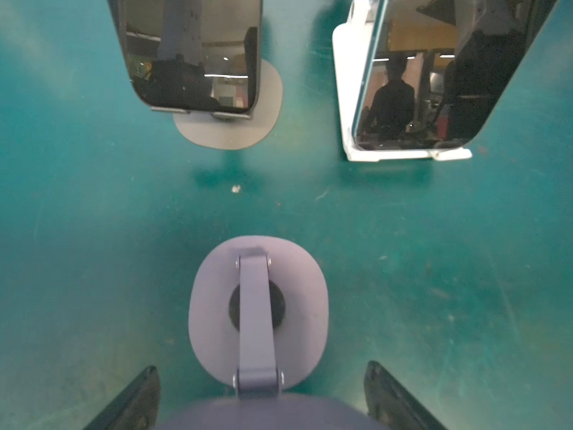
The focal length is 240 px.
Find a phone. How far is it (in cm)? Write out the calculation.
Pixel: (189, 40)
Opposite edges: (123, 56), (260, 56)
Apparent size = 260 − 123 = 137 px
Real size ≈ 6.2 cm
Depth = focal length × real size / apparent size = 240 × 6.2 / 137 = 10.9 cm
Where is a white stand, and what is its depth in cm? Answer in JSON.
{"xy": [352, 33], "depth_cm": 17.7}
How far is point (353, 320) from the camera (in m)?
0.139
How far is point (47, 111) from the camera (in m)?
0.193
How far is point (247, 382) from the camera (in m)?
0.091
